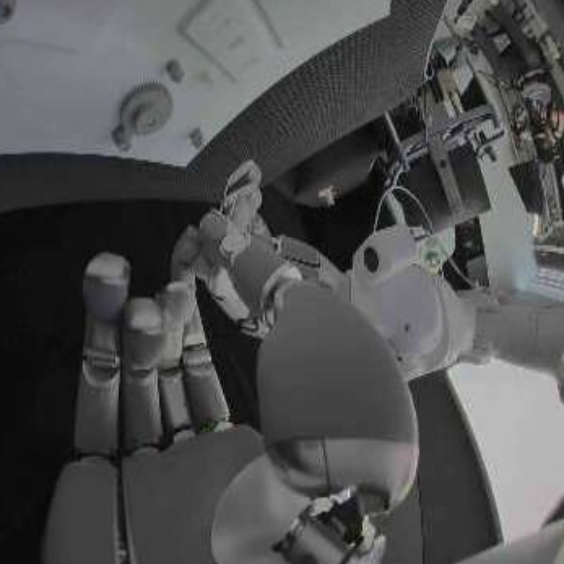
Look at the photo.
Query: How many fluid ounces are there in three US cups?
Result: There are 24 US fluid ounces in three US cups.
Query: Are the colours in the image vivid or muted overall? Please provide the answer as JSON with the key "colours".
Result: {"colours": "muted"}
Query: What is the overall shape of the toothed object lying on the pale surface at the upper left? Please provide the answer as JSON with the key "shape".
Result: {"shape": "round"}
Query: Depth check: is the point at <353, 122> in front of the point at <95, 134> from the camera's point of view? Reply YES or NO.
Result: NO
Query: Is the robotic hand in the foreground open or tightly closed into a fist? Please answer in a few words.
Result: Open, with fingers extended
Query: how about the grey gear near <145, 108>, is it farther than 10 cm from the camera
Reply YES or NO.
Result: YES
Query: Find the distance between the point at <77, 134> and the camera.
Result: 14.3 cm
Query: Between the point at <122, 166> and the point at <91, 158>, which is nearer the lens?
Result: The point at <91, 158>
